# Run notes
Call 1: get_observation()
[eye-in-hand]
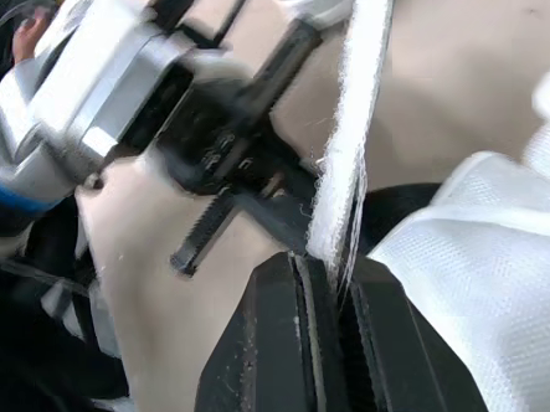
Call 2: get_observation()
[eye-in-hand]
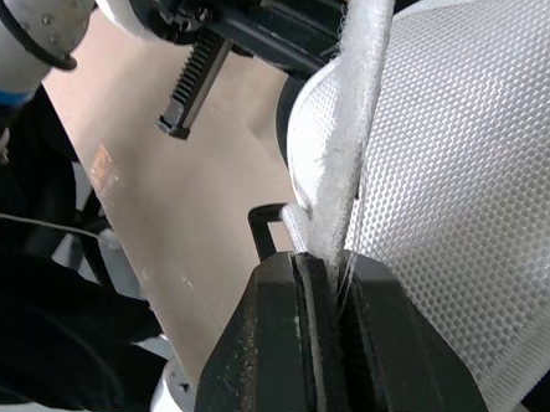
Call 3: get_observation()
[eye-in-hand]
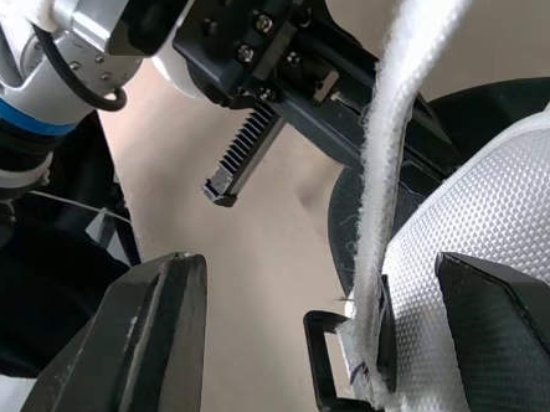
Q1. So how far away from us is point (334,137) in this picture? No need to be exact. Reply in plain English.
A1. The camera is 6 inches from point (334,137).

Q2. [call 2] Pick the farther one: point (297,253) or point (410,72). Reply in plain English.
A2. Farther: point (410,72)

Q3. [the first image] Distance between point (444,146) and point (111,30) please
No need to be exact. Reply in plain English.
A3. Approximately 5 inches.

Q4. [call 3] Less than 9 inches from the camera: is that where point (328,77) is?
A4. Yep

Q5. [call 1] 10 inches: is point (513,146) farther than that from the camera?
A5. Nope

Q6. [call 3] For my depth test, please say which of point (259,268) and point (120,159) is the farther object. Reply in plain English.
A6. Point (120,159) is deeper.

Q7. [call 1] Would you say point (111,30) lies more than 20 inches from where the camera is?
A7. Nope

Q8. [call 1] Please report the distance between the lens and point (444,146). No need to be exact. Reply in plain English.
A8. I'd estimate 8 inches.

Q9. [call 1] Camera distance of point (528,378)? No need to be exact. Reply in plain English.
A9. Roughly 4 inches from the viewpoint.

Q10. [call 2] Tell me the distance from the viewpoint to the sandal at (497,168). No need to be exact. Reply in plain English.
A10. Its depth is about 4 inches.

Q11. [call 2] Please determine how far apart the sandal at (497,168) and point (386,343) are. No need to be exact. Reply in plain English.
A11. Roughly 2 inches in a straight line.

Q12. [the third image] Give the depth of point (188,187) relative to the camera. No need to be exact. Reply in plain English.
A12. Approximately 10 inches.

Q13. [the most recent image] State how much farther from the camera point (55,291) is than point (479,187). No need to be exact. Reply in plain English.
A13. About 28 inches.

